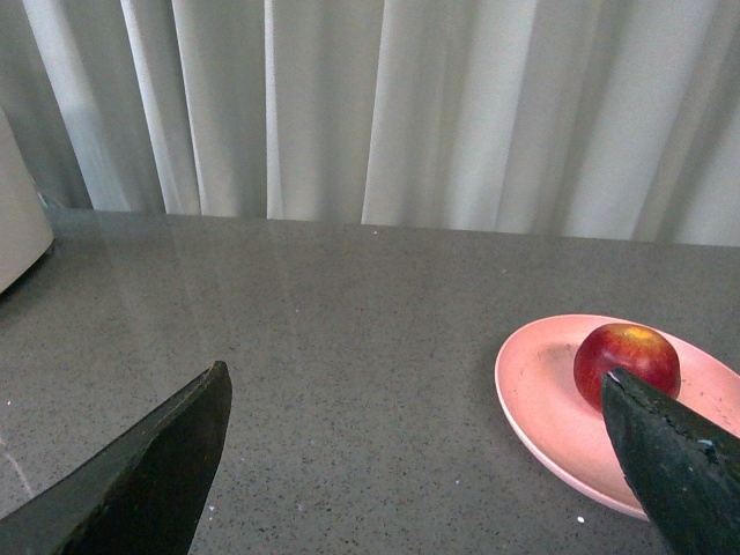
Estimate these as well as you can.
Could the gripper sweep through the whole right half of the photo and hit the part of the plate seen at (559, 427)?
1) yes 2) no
1
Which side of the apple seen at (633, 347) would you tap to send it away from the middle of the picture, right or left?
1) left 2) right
1
